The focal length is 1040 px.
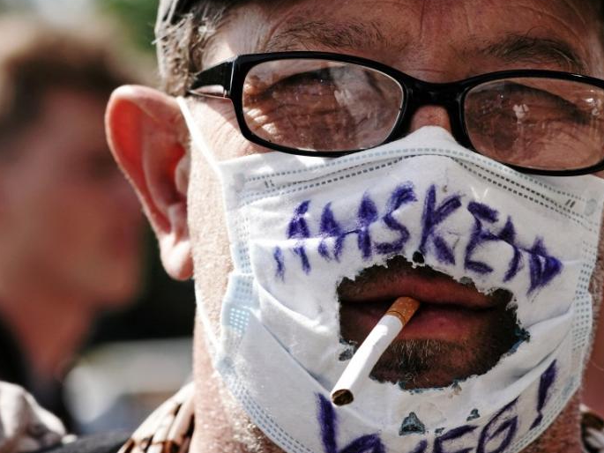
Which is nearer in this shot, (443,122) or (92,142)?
(443,122)

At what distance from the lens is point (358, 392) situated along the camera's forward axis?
77.0 inches

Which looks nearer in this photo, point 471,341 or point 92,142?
point 471,341

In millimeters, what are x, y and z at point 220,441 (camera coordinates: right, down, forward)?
(-174, 462, 2234)

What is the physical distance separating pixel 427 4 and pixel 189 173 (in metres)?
0.67

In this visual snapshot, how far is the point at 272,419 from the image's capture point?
2.07 meters

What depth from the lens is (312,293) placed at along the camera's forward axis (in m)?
2.00

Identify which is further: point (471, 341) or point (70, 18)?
point (70, 18)

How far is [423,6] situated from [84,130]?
3.21m

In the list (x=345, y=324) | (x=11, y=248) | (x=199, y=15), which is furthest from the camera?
(x=11, y=248)

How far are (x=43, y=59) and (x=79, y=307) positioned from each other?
49.2 inches

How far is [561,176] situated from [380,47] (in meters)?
0.45

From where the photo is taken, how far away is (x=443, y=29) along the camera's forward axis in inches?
83.2

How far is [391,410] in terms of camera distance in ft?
6.44

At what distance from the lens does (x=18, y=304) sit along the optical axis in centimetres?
483

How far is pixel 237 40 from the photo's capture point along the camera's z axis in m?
2.27

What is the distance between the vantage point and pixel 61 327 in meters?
5.15

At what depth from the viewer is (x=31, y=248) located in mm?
4914

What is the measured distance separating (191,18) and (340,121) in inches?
20.6

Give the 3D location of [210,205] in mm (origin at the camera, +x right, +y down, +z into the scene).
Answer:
(-196, -44, 2223)

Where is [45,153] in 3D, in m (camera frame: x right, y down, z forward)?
(-1.24, -0.35, 4.99)

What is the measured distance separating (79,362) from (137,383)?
613mm

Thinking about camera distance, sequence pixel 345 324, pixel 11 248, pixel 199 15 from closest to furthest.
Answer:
pixel 345 324 < pixel 199 15 < pixel 11 248
